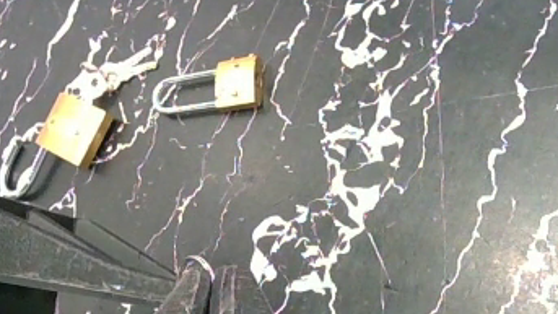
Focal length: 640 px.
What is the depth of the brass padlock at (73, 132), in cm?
41.6
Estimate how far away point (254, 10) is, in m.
0.392
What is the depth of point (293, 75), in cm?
37.0
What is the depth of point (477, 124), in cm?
31.7
